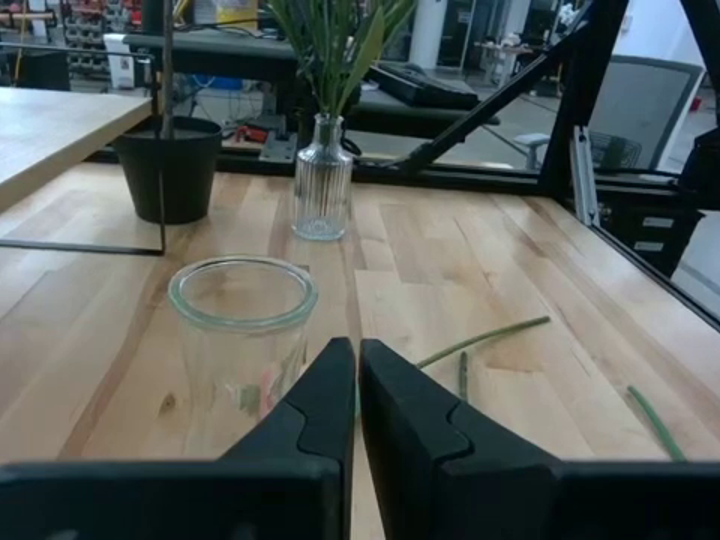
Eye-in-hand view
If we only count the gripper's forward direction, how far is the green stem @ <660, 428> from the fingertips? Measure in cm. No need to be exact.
Estimated 16 centimetres.
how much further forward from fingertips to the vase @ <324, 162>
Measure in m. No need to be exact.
I'd say 0.41 metres.
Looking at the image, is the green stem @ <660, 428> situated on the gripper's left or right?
That's right.
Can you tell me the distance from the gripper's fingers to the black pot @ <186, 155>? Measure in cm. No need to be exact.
Around 44 centimetres to the black pot @ <186, 155>.
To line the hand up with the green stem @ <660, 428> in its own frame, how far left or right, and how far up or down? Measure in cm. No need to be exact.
Go 21 centimetres to the right and 14 centimetres down.
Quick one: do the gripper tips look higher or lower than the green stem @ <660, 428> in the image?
In the image, the gripper tips appear higher than the green stem @ <660, 428>.
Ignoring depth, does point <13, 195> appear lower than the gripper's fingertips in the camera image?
No.
